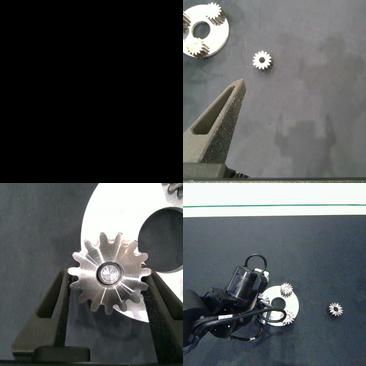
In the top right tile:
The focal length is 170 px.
Prompt: I want to know how far the smaller gear located at (262, 60) is from pixel (278, 25).
Response: 10.1 cm

Prompt: I want to know how far pixel (364, 16) is from pixel (317, 72).
Response: 18.2 cm

Prompt: I want to know how far pixel (219, 76) is from pixel (236, 28).
Response: 13.1 cm

Prompt: I want to know how far pixel (346, 70) is from pixel (219, 131).
Response: 35.0 cm

Prompt: Could you estimate how far the smaller gear located at (262, 60) is from the camera?
Response: 38.9 cm

Prompt: between pixel (219, 131) and pixel (364, 16) which is further from camera
Response: pixel (364, 16)

Prompt: What is the distance between the camera and pixel (219, 76)?
Response: 41.7 cm

Prompt: What's the range from the camera to pixel (346, 70)?
Response: 36.8 cm

